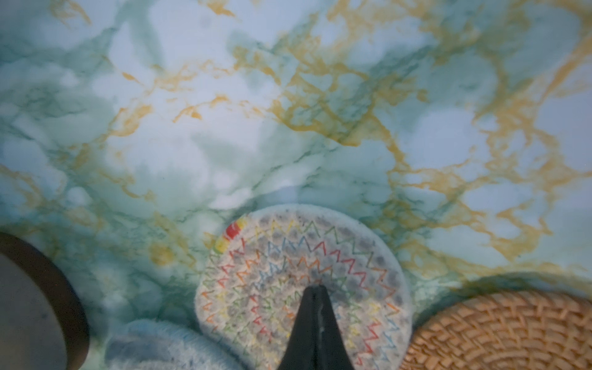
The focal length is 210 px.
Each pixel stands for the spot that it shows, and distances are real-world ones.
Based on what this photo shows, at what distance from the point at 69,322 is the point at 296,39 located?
19.1 centimetres

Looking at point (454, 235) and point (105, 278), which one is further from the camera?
point (105, 278)

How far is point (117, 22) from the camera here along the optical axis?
9.0 centimetres

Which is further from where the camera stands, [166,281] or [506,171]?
[166,281]

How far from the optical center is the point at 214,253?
0.101 meters

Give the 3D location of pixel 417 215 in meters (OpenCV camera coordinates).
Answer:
(0.047, 0.014, 0.088)

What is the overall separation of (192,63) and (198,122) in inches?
0.90

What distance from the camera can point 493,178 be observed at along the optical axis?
0.081 m

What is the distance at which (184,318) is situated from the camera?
116 mm

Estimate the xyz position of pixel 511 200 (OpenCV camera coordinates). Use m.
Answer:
(0.081, 0.007, 0.082)

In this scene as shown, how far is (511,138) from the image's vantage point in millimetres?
78

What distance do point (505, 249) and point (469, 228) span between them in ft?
0.056

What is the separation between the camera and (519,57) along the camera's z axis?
0.238ft

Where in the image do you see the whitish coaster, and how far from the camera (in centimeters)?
[272,272], 9.6 centimeters

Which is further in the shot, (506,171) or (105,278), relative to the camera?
(105,278)

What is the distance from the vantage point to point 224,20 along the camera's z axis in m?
0.083

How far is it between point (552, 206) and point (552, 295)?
35mm

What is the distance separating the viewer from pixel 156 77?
9.2cm
